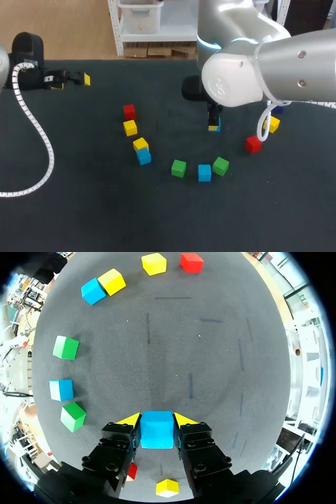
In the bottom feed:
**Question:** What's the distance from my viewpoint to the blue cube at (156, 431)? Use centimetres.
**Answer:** Around 9 centimetres.

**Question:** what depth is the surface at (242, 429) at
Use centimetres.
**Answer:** Its depth is about 13 centimetres.

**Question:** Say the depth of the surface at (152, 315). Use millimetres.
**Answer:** 129 millimetres from the camera.

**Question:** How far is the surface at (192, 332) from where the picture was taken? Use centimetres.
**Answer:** The surface at (192, 332) sits about 13 centimetres away.

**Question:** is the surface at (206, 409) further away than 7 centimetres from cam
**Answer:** yes

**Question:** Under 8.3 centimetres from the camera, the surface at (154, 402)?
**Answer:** no

